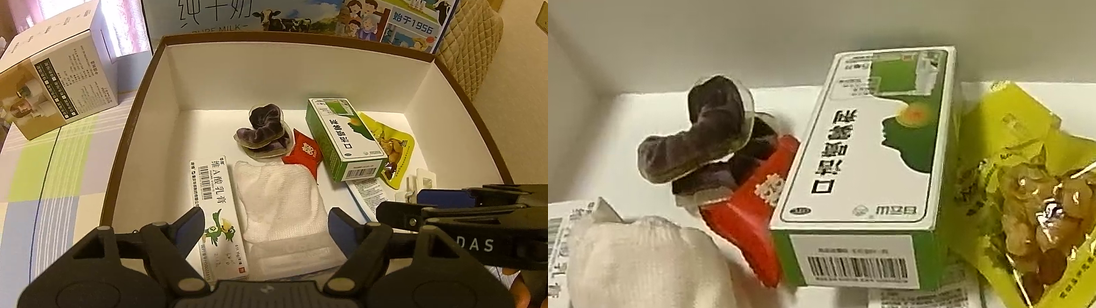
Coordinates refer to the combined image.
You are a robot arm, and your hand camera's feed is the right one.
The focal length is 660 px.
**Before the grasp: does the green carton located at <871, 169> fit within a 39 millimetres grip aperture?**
Nope

